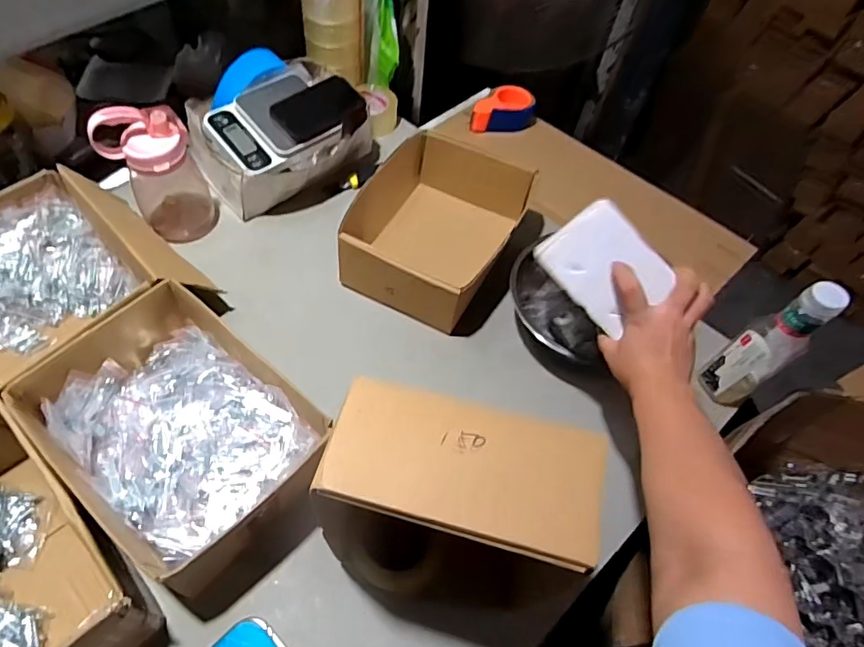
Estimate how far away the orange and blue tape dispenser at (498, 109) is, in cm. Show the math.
Opposite edges: (472, 109), (535, 109)
True size ≈ 13.9 cm
Size in the image = 535 − 472 = 63 px
Focal length ≈ 510 px
Distance = focal length × true size / size in the image = 510 × 13.9 / 63 = 112.5 cm
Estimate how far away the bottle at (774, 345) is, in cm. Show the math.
Opposite edges: (707, 397), (840, 285)
True size ≈ 21.8 cm
Size in the image = √((840 − 707)² + (397 − 285)²) = 174 px
Distance = focal length × true size / size in the image = 510 × 21.8 / 174 = 63.9 cm
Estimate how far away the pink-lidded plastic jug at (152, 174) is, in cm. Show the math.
Opposite edges: (108, 106), (204, 237)
True size ≈ 25.9 cm
Size in the image = √((204 − 108)² + (237 − 106)²) = 162 px
Distance = focal length × true size / size in the image = 510 × 25.9 / 162 = 81.5 cm
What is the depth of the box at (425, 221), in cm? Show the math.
Opposite edges: (474, 150), (399, 312)
True size ≈ 28.9 cm
Size in the image = √((474 − 399)² + (312 − 150)²) = 179 px
Distance = focal length × true size / size in the image = 510 × 28.9 / 179 = 82.3 cm
